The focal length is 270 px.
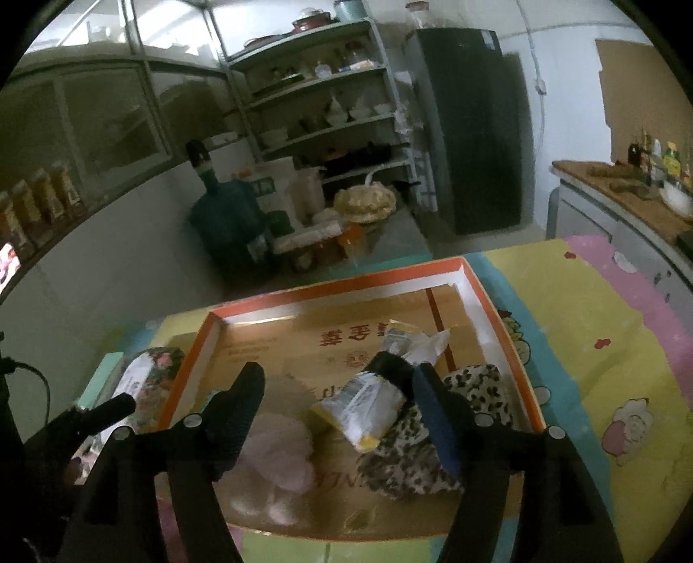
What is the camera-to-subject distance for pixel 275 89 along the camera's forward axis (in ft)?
4.35

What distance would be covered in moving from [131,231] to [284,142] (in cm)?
132.4

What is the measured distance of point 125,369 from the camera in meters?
0.23

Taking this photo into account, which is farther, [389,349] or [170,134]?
[170,134]

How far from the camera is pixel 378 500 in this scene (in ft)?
0.43

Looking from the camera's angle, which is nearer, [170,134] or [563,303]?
[563,303]

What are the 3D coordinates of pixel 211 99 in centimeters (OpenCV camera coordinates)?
(-86.8, -130.4, 126.1)

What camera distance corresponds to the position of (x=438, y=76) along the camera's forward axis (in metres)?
1.08

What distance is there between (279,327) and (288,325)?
1.2 centimetres

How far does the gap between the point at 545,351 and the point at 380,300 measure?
0.568 ft

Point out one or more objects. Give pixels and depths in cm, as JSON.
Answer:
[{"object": "orange-rimmed cardboard tray", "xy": [339, 287], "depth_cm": 27.7}, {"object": "leopard-print cloth", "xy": [407, 459], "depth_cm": 13.2}, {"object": "yellow-and-white pouch", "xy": [360, 407], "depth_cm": 15.4}]

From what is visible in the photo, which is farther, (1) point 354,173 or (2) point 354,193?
(1) point 354,173

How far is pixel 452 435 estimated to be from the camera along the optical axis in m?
0.07

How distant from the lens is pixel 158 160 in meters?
0.81

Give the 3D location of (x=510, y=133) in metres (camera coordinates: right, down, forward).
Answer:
(1.129, -1.089, 1.280)

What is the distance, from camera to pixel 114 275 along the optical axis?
0.51 m

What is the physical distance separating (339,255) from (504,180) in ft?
4.75

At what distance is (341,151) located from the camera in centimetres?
174.1
